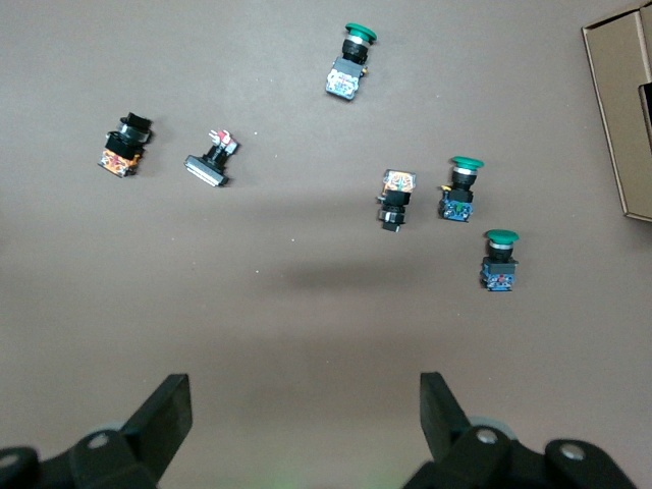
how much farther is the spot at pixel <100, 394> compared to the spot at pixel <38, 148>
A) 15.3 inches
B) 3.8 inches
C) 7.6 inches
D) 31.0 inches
B) 3.8 inches
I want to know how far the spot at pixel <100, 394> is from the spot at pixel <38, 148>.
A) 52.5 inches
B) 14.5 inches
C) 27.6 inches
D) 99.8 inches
B) 14.5 inches
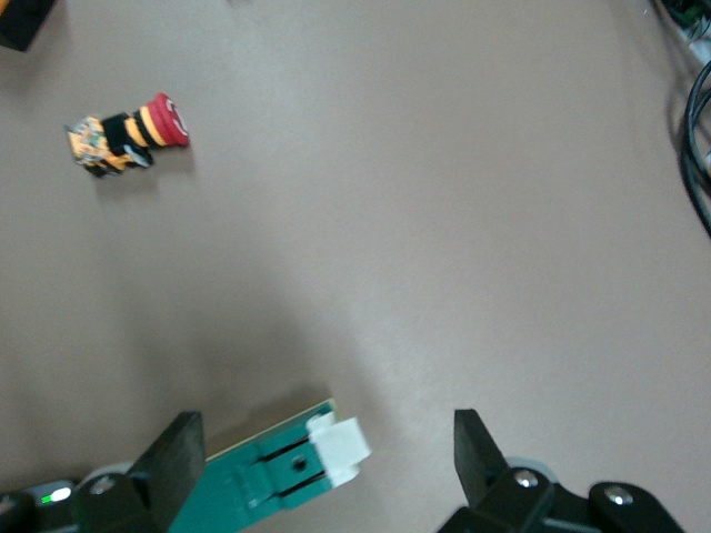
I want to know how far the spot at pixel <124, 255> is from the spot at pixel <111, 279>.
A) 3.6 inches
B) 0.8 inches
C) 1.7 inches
B) 0.8 inches
